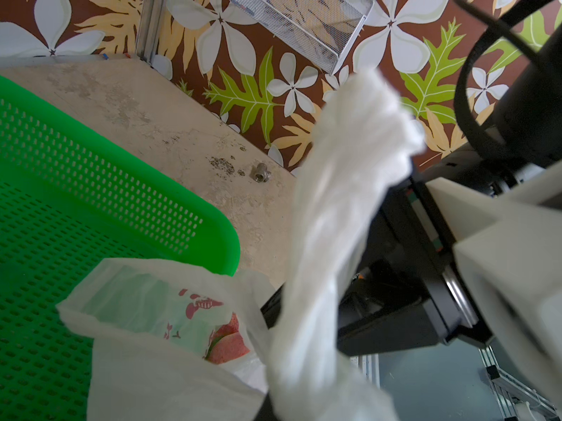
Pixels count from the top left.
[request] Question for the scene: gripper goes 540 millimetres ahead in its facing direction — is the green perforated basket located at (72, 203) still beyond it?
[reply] No.
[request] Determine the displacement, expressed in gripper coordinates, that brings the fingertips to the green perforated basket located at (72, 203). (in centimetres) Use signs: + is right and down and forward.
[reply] -31.3, 4.7, 21.7
